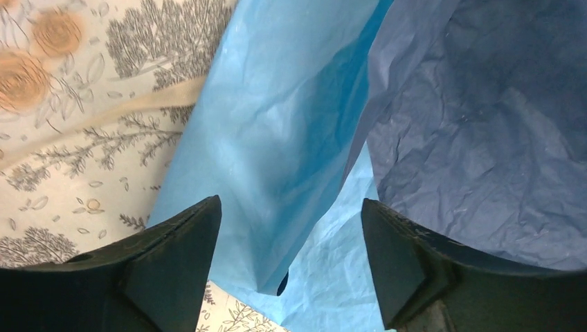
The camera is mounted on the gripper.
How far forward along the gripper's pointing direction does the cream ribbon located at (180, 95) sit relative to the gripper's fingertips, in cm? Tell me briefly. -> Close to 9.3 cm.
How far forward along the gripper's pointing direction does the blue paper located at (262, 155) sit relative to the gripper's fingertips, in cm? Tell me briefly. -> Close to 6.7 cm.
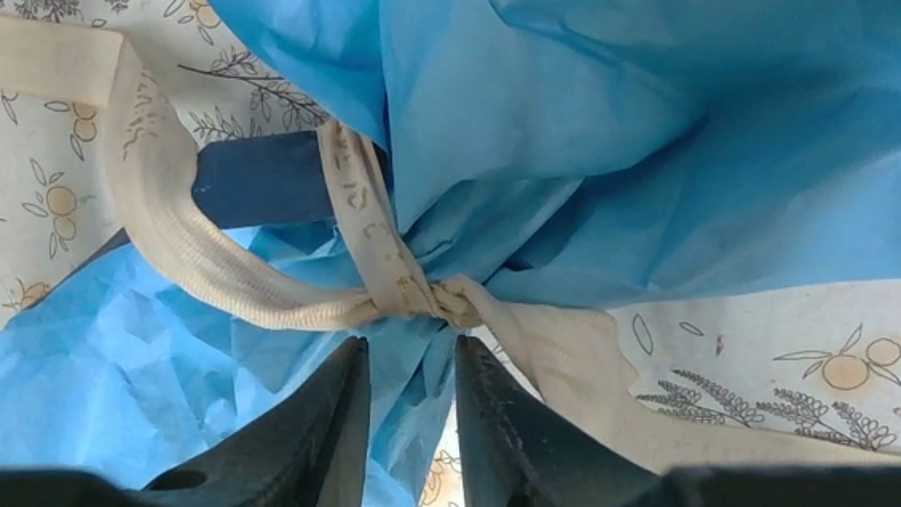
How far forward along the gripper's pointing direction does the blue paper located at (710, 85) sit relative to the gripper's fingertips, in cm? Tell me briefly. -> Close to 1.7 cm.
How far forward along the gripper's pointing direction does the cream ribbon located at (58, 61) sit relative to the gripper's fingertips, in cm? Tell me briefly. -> Close to 12.2 cm.
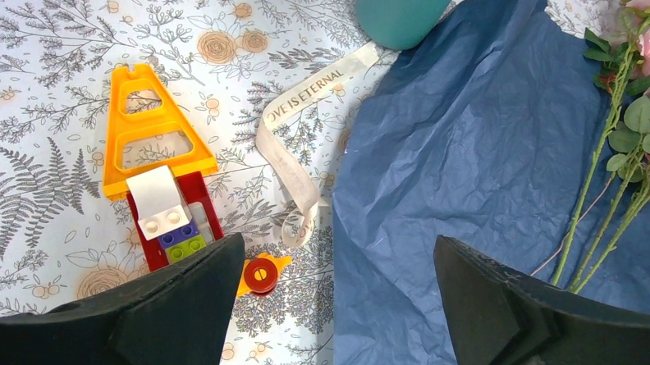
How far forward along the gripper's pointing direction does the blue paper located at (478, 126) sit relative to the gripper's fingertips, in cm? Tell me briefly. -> Close to 25.0 cm.
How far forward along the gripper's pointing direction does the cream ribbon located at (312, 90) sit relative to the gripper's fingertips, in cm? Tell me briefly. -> Close to 26.5 cm.
